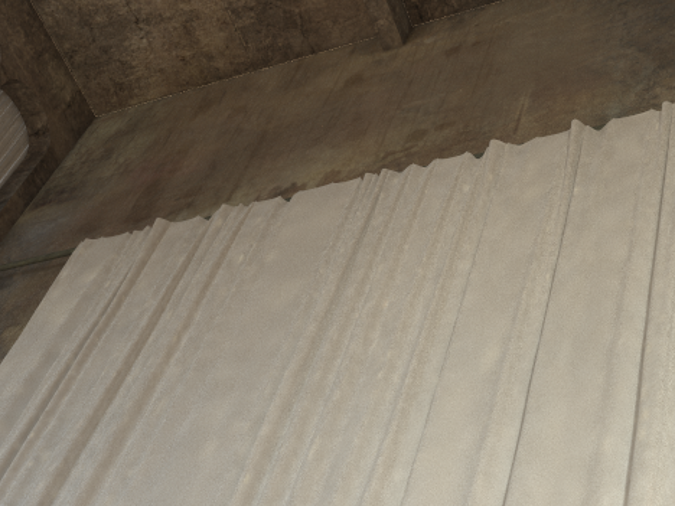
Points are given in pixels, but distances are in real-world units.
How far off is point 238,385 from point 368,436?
118 cm

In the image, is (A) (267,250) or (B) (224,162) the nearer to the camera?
(A) (267,250)

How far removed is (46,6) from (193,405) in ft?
20.2

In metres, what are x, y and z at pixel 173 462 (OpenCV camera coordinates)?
(-0.92, 1.17, 7.03)

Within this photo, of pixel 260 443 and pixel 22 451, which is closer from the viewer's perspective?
pixel 260 443

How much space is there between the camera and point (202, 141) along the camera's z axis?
444 inches

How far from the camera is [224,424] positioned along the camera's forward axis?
23.5ft

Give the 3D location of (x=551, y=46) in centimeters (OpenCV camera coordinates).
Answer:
(165, -156, 1003)

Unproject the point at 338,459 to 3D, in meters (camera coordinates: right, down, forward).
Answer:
(0.00, 1.07, 6.48)

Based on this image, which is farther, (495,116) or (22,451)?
(495,116)

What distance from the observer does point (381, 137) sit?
990 centimetres

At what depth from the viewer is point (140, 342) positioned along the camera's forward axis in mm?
8379

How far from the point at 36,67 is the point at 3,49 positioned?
46 centimetres

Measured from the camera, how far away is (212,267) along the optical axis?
28.8ft

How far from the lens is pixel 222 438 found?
704 centimetres

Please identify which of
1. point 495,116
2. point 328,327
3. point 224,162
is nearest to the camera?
point 328,327

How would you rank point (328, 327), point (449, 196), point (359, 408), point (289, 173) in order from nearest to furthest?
point (359, 408) < point (328, 327) < point (449, 196) < point (289, 173)

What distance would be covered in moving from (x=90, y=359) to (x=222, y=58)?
4.56 meters

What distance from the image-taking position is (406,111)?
10116 millimetres

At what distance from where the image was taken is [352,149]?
9.94 meters

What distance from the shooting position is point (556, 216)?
7.65 m

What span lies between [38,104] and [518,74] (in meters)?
4.79

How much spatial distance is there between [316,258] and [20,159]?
497 cm
